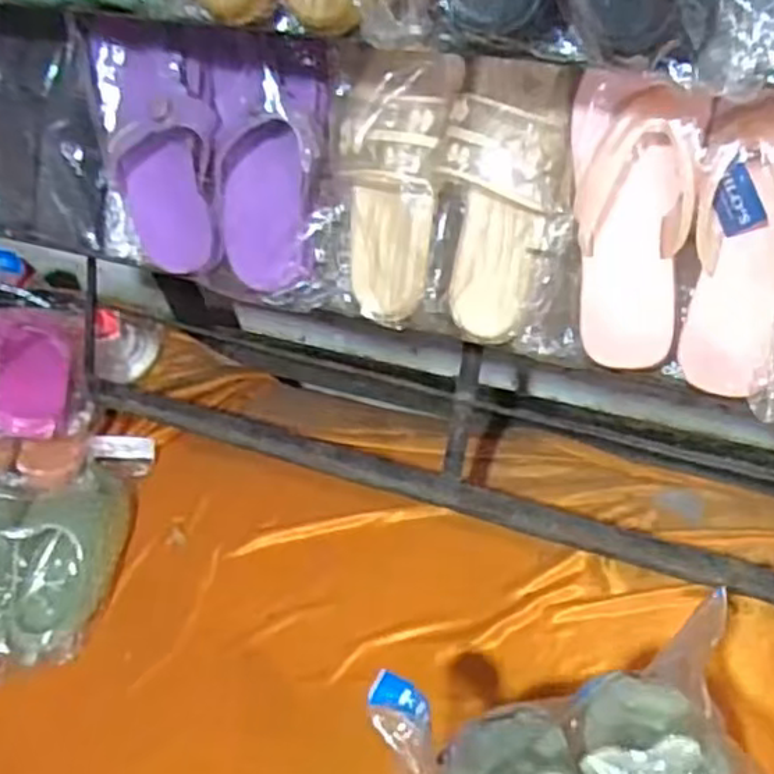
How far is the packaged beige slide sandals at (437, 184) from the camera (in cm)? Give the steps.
Opposite edges: (451, 53), (451, 335)
Physical size ≈ 22.1 cm
Size in pixels = 335 - 53 = 282 px
Focal length ≈ 820 px
Depth = focal length * physical size / size in pixels = 820 * 22.1 / 282 = 64.3 cm
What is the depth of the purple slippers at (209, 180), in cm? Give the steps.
Opposite edges: (216, 27), (216, 291)
Physical size ≈ 23.0 cm
Size in pixels = 291 - 27 = 264 px
Depth = focal length * physical size / size in pixels = 820 * 23.0 / 264 = 71.4 cm
